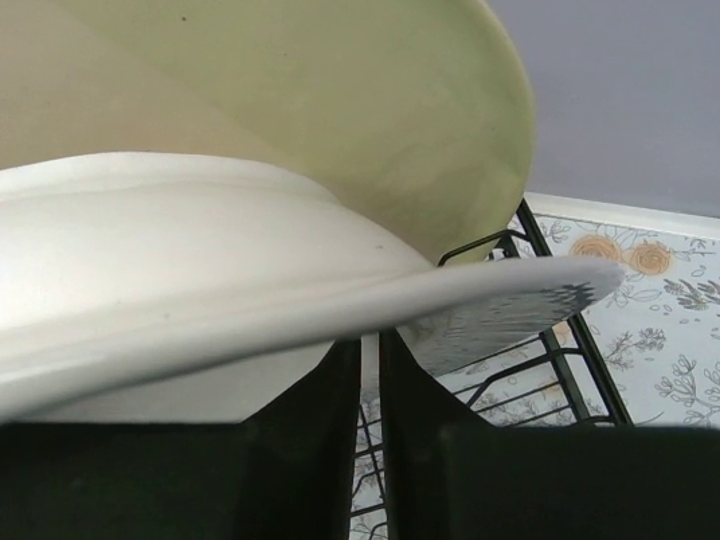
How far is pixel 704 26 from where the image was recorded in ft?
0.923

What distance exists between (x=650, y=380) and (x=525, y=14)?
267 millimetres

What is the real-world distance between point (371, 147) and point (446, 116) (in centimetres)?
2.3

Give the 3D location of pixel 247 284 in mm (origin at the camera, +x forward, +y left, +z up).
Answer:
(87, 18, -2)

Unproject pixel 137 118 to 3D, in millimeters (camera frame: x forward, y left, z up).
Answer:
(128, 54, 36)

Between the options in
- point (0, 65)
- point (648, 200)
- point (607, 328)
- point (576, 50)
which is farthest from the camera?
point (648, 200)

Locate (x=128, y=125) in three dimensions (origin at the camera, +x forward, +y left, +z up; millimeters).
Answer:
(129, 56, 35)

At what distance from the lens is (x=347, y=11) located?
0.115 metres

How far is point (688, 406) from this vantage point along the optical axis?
1.183 feet

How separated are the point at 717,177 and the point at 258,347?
0.415 meters

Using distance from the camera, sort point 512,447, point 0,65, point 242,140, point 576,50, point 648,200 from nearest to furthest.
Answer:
point 512,447
point 0,65
point 242,140
point 576,50
point 648,200

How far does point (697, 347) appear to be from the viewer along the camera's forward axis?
373 millimetres

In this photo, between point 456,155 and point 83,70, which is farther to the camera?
point 456,155

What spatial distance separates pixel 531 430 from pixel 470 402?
1.286 ft

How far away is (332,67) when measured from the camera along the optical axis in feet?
0.414

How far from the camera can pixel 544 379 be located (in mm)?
398

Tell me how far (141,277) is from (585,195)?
43.1 centimetres

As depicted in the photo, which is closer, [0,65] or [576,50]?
[0,65]

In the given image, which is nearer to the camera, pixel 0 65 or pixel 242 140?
pixel 0 65

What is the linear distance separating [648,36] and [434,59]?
243 mm

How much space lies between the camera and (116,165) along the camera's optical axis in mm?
114

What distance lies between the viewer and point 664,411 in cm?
36.5

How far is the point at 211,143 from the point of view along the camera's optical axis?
0.139m
